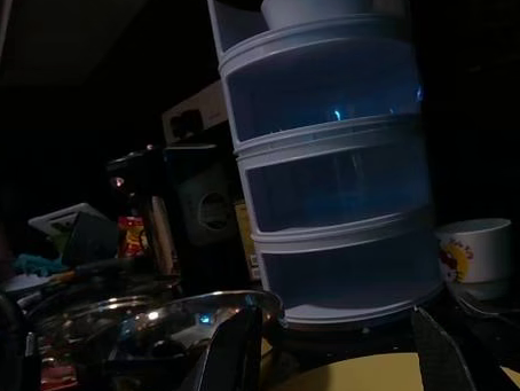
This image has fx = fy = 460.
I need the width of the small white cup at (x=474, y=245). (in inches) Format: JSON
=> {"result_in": 2.9}
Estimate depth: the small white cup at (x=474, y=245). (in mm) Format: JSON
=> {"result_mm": 503}
